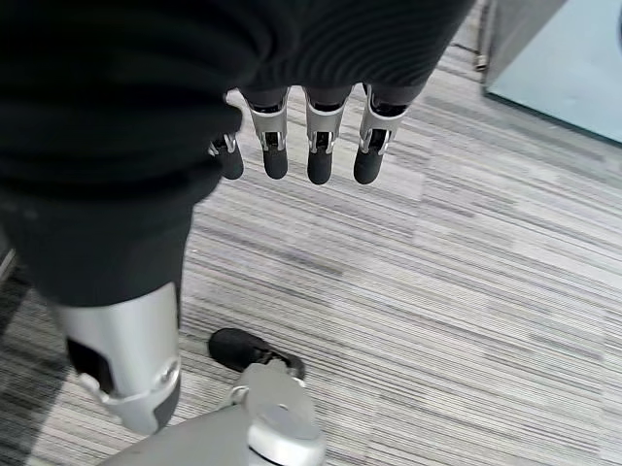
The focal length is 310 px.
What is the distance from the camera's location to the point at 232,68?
0.06 metres

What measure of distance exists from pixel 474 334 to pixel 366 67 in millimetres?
659

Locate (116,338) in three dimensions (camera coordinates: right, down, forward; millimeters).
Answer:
(-45, 22, 75)

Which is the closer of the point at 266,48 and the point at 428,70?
the point at 266,48

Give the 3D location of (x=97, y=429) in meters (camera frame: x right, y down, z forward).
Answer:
(-0.318, 0.291, 0.480)

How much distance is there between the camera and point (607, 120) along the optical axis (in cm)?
71.5

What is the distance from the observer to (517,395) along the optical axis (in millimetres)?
575

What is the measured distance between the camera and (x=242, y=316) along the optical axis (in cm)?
55.8

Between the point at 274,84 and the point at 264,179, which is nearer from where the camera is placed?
the point at 274,84

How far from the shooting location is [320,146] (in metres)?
0.17

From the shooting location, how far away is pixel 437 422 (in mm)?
547

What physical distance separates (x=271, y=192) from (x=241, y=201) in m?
0.07

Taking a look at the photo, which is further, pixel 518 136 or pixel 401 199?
pixel 518 136

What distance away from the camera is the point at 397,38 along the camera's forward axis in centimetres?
6.8

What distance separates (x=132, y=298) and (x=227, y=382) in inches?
19.94

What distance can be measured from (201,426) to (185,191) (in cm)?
21.2

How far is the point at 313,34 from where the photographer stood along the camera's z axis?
6.4 centimetres
